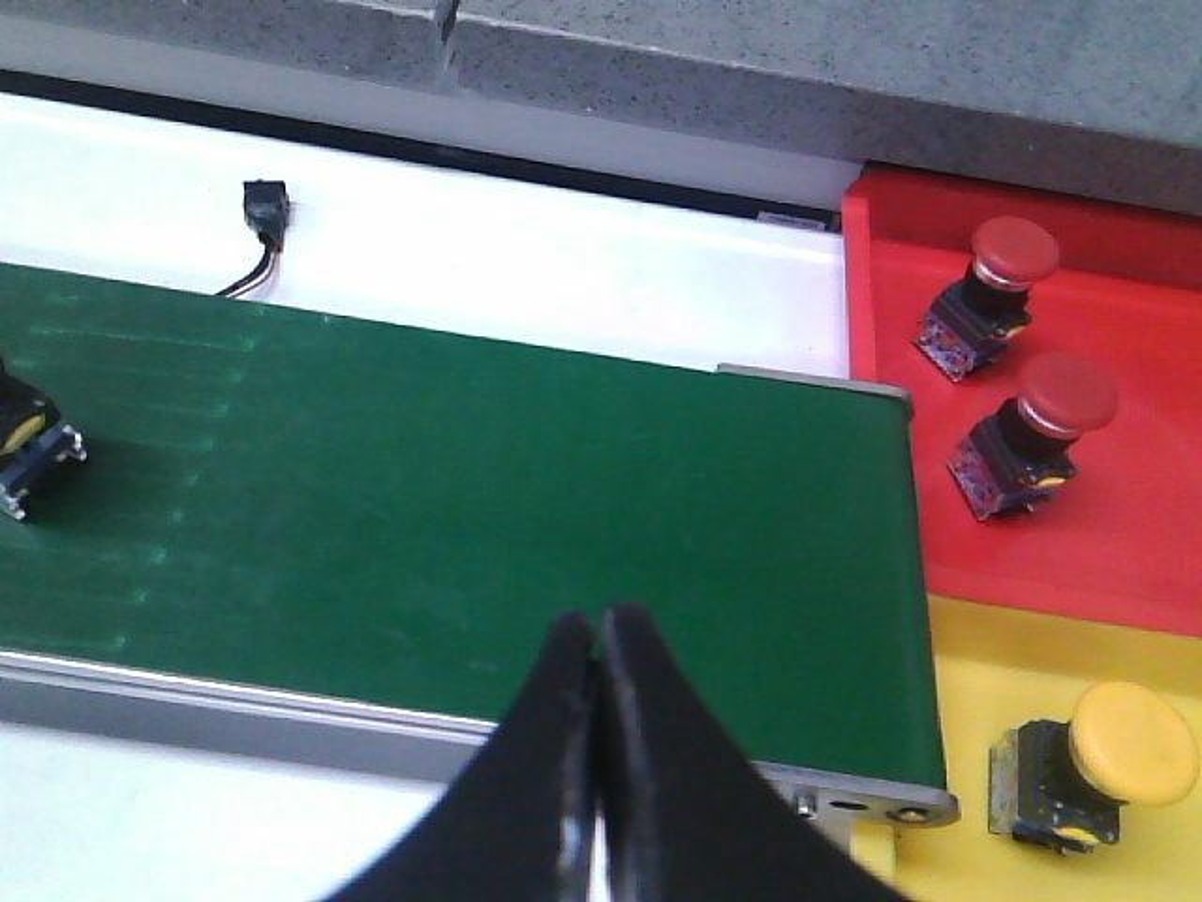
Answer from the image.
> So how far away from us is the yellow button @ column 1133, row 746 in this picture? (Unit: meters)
0.281 meters.
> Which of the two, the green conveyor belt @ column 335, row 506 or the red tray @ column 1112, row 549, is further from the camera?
The red tray.
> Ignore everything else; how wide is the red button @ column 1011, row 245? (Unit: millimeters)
36 millimeters.
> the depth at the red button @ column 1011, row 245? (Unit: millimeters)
409 millimeters.
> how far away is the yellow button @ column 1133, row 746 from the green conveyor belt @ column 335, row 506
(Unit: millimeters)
261 millimeters.
